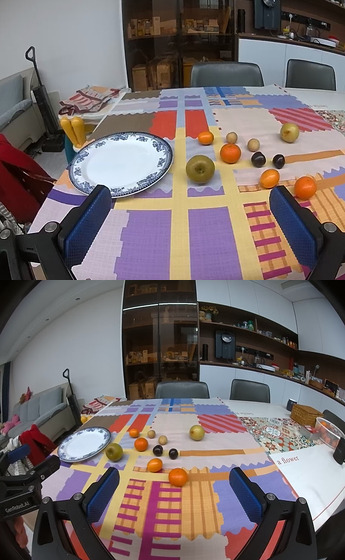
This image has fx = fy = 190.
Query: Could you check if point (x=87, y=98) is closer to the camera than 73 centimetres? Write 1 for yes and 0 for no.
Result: 0
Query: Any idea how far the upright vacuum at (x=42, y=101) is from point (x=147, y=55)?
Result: 116.2 centimetres
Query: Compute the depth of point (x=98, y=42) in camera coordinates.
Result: 151.8 centimetres
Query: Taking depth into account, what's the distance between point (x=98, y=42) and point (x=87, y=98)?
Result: 55.1 centimetres
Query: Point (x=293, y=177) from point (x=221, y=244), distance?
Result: 19.5 centimetres
